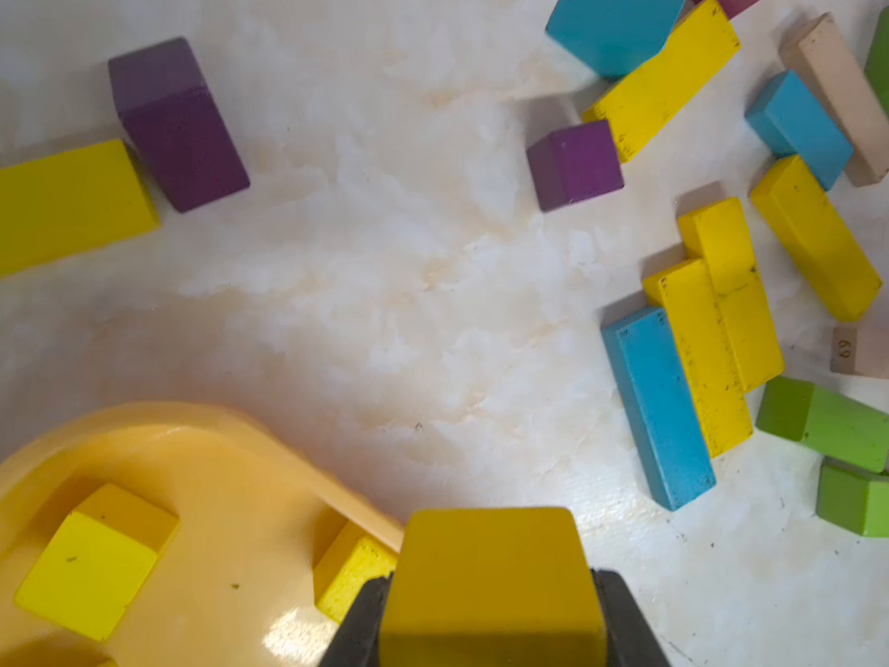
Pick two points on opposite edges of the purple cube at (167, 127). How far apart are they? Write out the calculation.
Real size ≈ 3.0 cm
Edge pixels: (131, 144), (216, 106)
Size in the image = sqrt((216 - 131)^2 + (144 - 106)^2) = 93 px
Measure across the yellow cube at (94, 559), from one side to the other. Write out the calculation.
Real size ≈ 3.0 cm
Edge pixels: (55, 534), (140, 589)
Size in the image = sqrt((140 - 55)^2 + (589 - 534)^2) = 101 px
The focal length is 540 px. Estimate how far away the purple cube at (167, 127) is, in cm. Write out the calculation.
Distance = focal length * real size / size in the image = 540 * 3.0 / 93 = 17.4 cm
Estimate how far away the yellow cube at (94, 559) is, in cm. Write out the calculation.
Distance = focal length * real size / size in the image = 540 * 3.0 / 101 = 16.0 cm
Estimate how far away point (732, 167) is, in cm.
29.4
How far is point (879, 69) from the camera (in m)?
0.315
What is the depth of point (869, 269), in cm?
30.6
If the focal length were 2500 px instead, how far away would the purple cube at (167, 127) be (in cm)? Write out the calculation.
Distance = focal length * real size / size in the image = 2500 * 3.0 / 93 = 80.6 cm
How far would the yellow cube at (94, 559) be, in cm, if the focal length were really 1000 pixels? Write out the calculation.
Distance = focal length * real size / size in the image = 1000 * 3.0 / 101 = 29.7 cm
